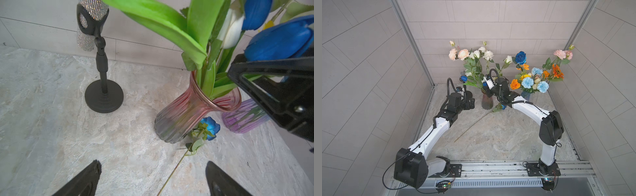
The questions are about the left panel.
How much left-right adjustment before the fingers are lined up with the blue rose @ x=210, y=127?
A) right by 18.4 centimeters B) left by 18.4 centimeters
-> A
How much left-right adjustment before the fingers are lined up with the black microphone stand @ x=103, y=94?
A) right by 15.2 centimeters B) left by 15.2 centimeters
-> B
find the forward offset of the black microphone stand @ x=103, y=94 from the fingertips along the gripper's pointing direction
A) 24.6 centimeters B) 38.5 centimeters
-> A
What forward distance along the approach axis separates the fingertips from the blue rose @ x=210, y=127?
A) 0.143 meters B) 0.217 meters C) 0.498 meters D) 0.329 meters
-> B
